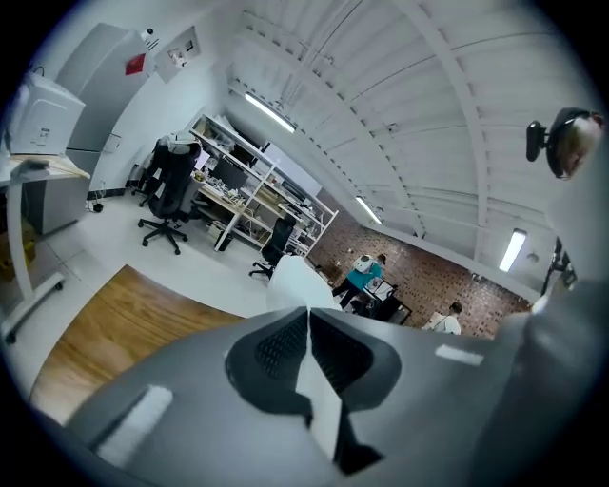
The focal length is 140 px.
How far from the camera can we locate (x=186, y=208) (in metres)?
0.965

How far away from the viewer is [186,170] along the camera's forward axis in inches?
31.71
